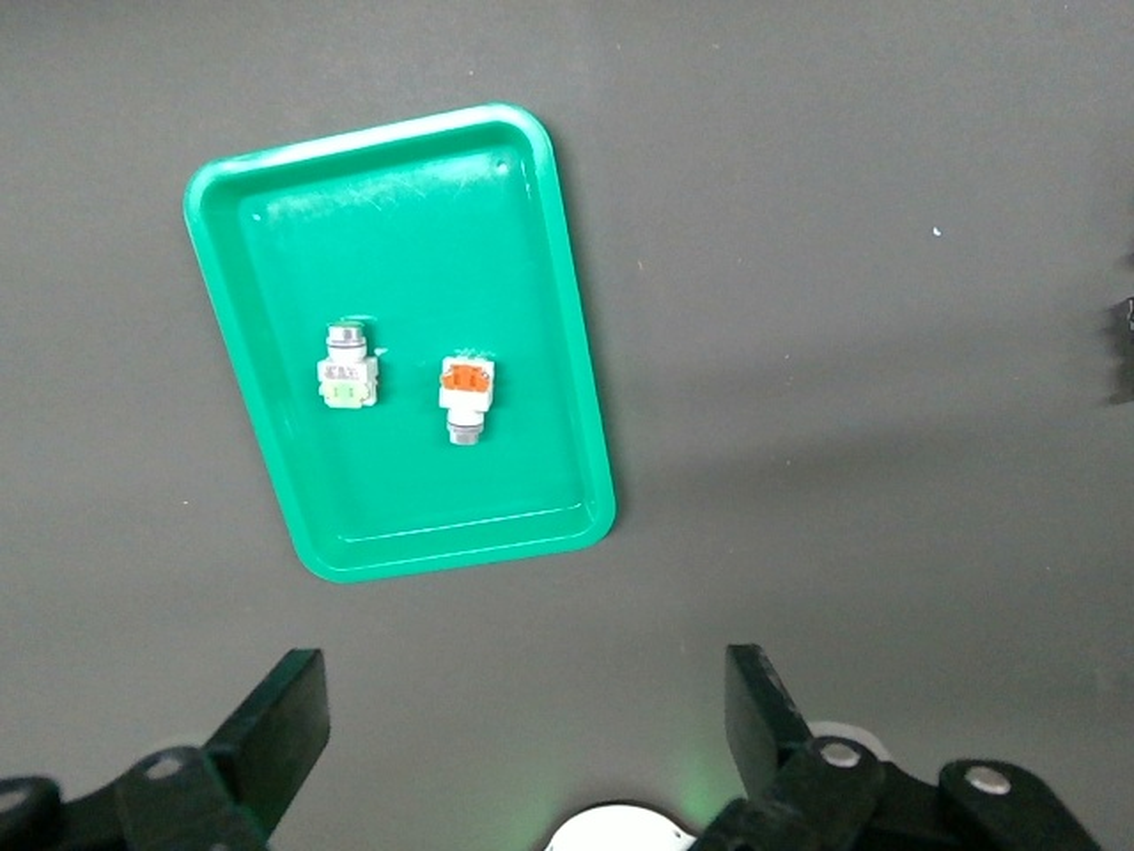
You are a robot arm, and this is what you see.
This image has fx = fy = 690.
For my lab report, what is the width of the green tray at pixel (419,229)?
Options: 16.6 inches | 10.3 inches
10.3 inches
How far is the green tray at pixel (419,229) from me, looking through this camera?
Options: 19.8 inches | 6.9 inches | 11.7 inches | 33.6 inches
19.8 inches
